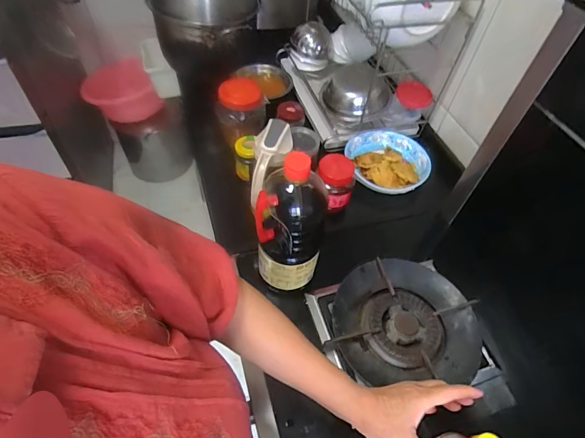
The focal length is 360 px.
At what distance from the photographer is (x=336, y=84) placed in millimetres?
922

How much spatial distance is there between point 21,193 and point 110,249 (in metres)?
0.060

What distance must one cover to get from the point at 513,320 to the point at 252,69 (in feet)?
2.902

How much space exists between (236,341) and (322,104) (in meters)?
0.670

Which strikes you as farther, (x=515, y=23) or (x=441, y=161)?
(x=441, y=161)

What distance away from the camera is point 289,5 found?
3.754 feet

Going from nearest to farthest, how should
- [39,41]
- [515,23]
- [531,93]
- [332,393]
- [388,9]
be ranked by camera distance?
[332,393]
[531,93]
[388,9]
[515,23]
[39,41]

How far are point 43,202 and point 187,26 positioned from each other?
2.814 ft

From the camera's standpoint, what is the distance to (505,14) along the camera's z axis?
71.1 centimetres

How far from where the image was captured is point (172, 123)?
1.569 meters

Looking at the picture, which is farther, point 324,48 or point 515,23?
point 324,48

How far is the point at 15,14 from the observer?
128.2cm

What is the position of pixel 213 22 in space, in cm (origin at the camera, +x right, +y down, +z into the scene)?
(-20.4, -50.9, 94.4)

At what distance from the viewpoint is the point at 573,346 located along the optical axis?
2.128 feet

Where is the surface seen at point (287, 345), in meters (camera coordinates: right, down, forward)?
(-0.006, 0.149, 0.430)

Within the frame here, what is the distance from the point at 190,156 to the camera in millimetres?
1626

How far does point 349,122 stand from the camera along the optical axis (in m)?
0.867

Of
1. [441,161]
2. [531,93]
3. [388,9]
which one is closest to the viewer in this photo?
[531,93]

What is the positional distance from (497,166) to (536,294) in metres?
0.257

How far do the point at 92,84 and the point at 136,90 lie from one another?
0.216m

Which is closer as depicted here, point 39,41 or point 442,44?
point 442,44

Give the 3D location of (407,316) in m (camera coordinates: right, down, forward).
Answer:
(0.197, 0.167, 0.625)

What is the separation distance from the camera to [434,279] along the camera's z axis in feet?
2.118
